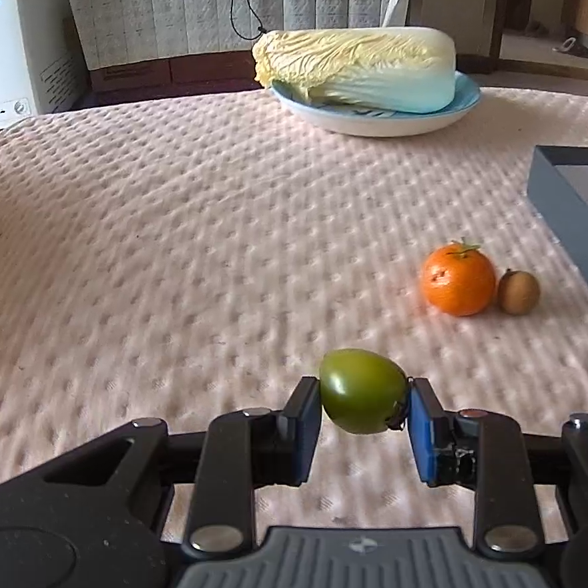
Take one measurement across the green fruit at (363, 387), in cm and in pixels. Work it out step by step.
Actual size ≈ 2.5 cm
Opposite edges: (363, 350), (363, 433)
Size in the image = 433 − 350 = 83 px
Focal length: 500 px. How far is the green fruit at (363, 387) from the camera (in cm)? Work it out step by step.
Depth = focal length × actual size ÷ size in the image = 500 × 2.5 ÷ 83 = 15.1 cm
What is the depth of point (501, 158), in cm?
41.0
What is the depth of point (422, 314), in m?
0.26
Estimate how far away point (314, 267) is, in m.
0.29
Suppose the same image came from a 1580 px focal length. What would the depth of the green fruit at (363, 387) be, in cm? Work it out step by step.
Depth = focal length × actual size ÷ size in the image = 1580 × 2.5 ÷ 83 = 47.6 cm
